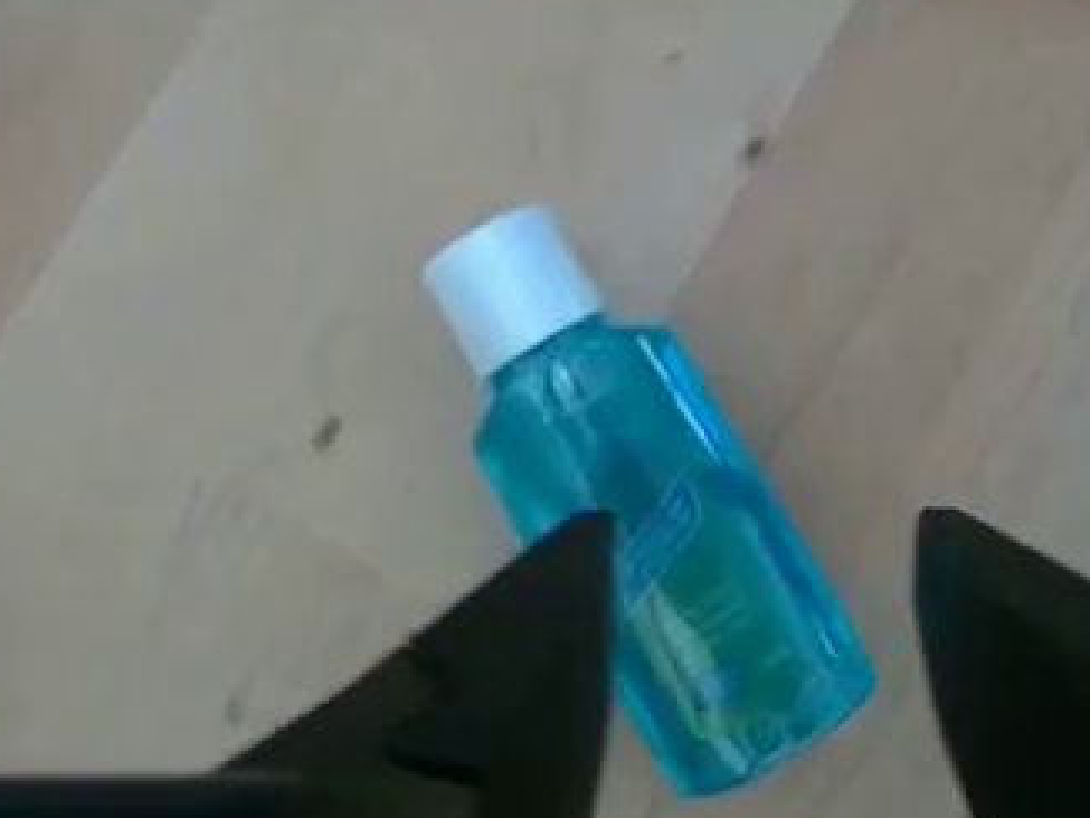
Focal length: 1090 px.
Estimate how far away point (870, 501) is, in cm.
17.4
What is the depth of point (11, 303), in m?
0.176
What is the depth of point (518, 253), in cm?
15.9
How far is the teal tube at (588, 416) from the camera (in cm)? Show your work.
Real size ≈ 8.7 cm
Opposite edges: (477, 234), (793, 752)
Size in the image = √((793 − 477)² + (752 − 234)²) = 607 px
Depth = focal length × real size ÷ size in the image = 1090 × 8.7 ÷ 607 = 15.6 cm
